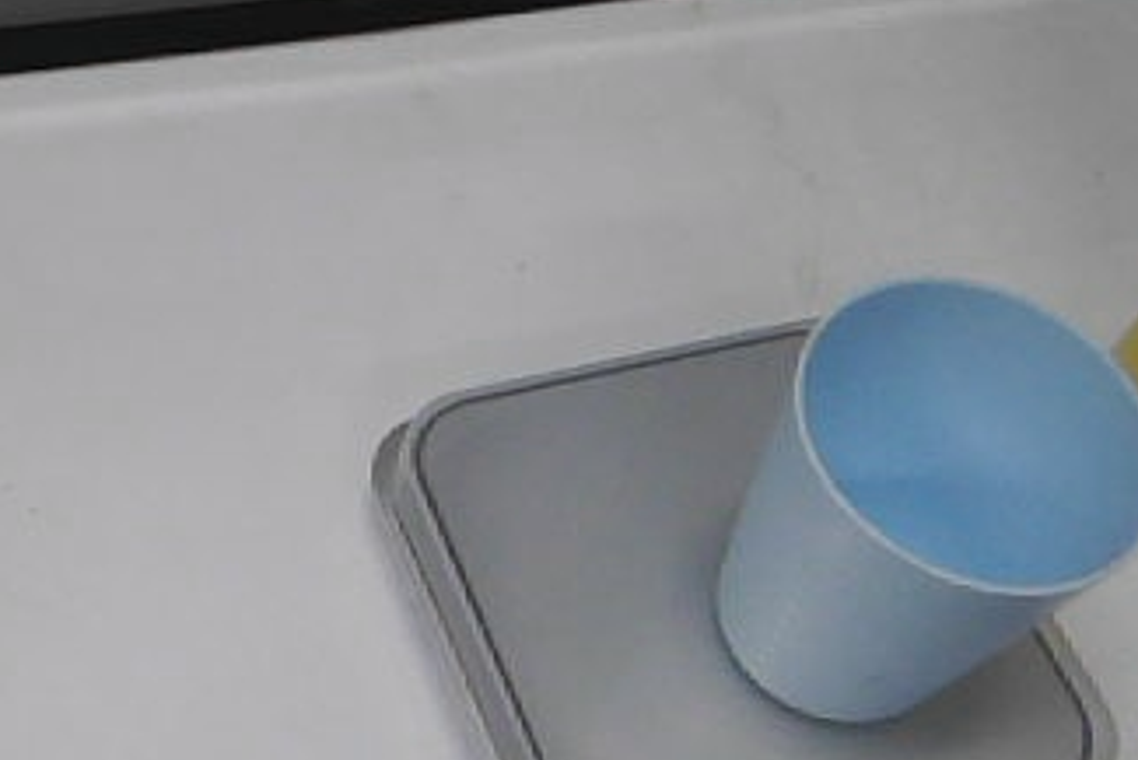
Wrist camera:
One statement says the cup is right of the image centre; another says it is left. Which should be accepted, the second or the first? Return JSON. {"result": "the first"}
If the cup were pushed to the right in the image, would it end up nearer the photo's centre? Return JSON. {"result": "no"}
